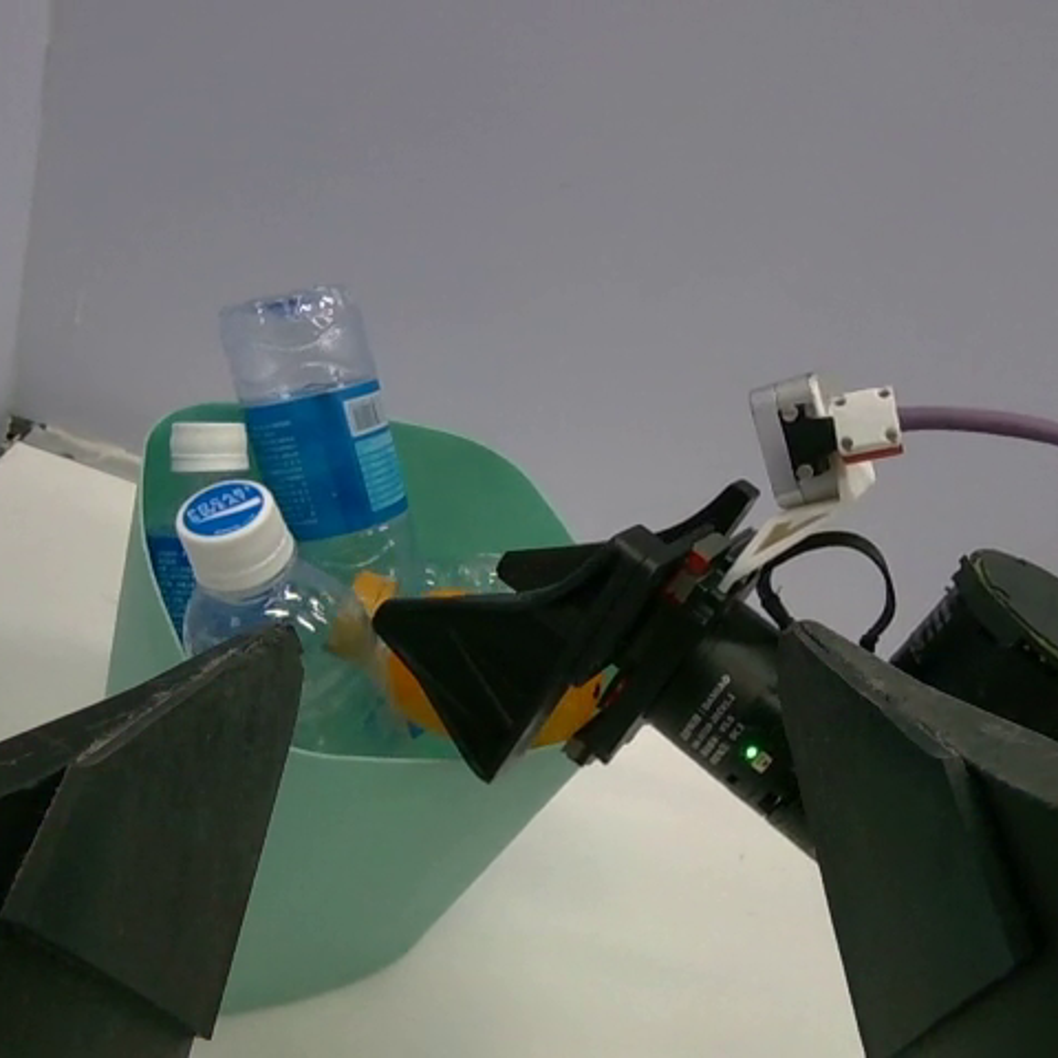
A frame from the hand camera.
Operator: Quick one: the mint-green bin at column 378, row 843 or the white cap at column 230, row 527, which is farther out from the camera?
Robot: The mint-green bin
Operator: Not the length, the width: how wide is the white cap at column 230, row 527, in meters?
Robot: Around 0.030 meters
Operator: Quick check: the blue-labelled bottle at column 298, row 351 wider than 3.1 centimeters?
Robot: Yes
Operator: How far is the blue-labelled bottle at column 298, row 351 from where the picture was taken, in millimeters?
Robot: Around 374 millimeters
